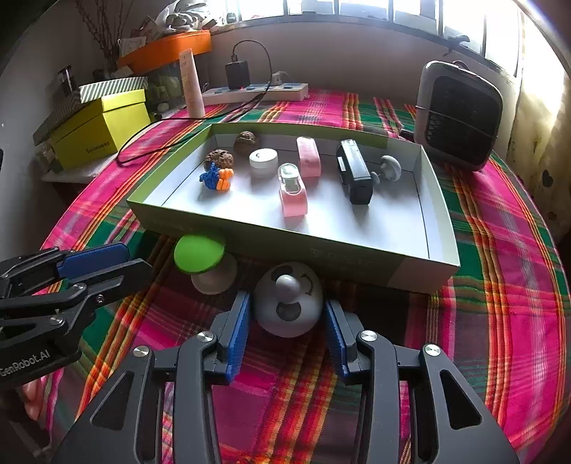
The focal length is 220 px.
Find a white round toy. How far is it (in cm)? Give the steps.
Position in the image: (288, 295)
Opposite edges: (253, 299), (322, 299)
Size in the image = 322 - 253 = 69 px
Actual size ≈ 3.7 cm
Depth = focal length · actual size / size in the image = 220 · 3.7 / 69 = 11.8 cm
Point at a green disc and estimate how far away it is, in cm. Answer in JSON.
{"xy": [197, 252], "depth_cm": 12.0}
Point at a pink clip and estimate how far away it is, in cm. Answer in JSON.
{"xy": [310, 163], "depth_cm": 18.4}
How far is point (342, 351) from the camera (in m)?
0.072
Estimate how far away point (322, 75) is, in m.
0.464
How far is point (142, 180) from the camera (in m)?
0.235
